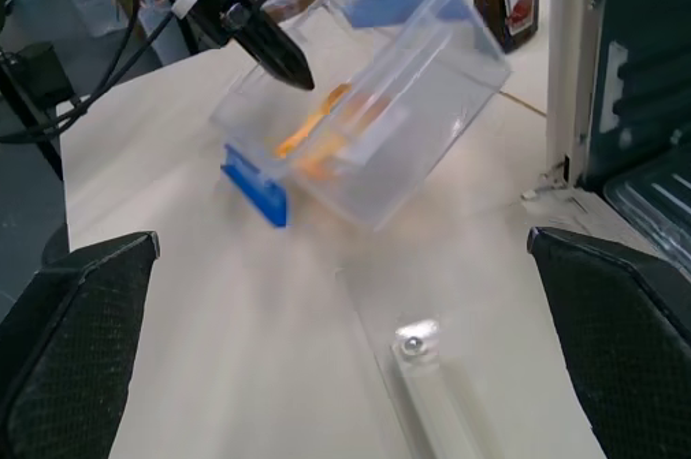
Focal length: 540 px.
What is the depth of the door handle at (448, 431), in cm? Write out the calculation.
Physical size ~ 2.0 cm
Opposite edges: (427, 440), (466, 425)
Size in the image = sqrt((466 - 427)**2 + (440 - 425)**2) = 42 px
Distance from the camera = focal length * physical size / size in the image = 540 * 2.0 / 42 = 25.7 cm
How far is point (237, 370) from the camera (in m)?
0.314
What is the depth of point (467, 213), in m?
0.371
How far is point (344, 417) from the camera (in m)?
0.276
